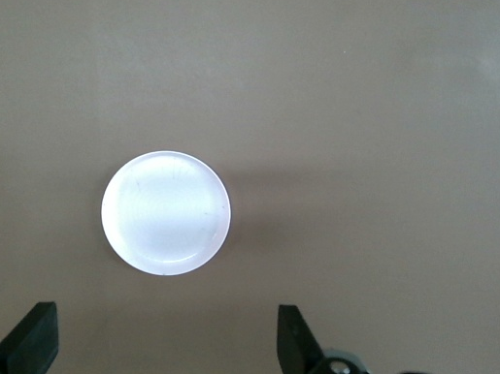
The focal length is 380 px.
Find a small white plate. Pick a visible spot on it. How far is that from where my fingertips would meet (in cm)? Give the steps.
Where the fingertips would meet: pixel (171, 313), depth: about 16.4 cm
Small white plate: pixel (165, 204), depth: about 55.3 cm
Ahead = object depth - fingertip depth = 55.3 - 16.4 = 38.9 cm
Right of the fingertips: about -3.5 cm
Down from the fingertips: about -1.9 cm
Total distance = sqrt(ahead^2 + right^2 + down^2) = sqrt(38.9^2 + (-3.5)^2 + (-1.9)^2) = 39.1 cm
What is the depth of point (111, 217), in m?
0.548
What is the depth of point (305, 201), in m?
0.557
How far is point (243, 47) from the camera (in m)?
0.519
